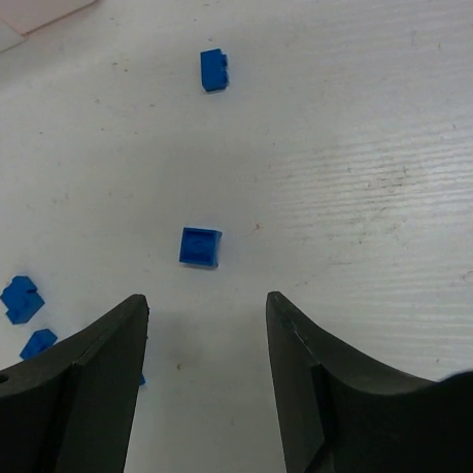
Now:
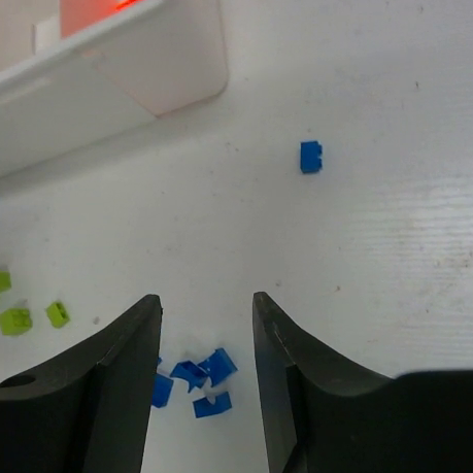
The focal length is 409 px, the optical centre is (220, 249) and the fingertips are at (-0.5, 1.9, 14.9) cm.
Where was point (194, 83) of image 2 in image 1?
out of view
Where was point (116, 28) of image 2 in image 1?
out of view
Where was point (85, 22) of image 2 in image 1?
out of view
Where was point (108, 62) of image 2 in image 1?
out of view
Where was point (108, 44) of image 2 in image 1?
out of view
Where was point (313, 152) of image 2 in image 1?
[216, 64]
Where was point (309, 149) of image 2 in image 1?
[211, 61]
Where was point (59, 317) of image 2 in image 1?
out of view
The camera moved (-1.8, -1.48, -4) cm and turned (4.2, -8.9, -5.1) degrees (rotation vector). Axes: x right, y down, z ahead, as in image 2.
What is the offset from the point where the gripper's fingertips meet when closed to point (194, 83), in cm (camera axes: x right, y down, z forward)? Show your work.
Same point in image 1: out of view, so can't triangulate
Depth: about 25.1 cm
Right of the camera = (x - centre x) * depth / focal length = (194 - 220) * 25.1 / 409 = -1.6 cm
Down from the camera = (y - centre y) * depth / focal length = (83 - 249) * 25.1 / 409 = -10.2 cm
From the fingertips = (right, down, depth) - fingertips = (-1.6, -10.2, 25.1) - (-0.5, 1.9, 14.9) = (-1.1, -12.1, 10.2) cm
Between the fingers? no
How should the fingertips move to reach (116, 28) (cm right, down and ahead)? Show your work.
Same point in image 1: out of view, so can't triangulate
Depth: about 18.6 cm
Right of the camera: about -4.8 cm
Down from the camera: about -10.2 cm
From the fingertips = (right, down, depth) - fingertips = (-4.8, -10.2, 18.6) - (-0.5, 1.9, 14.9) = (-4.3, -12.1, 3.7) cm
Between the fingers? no
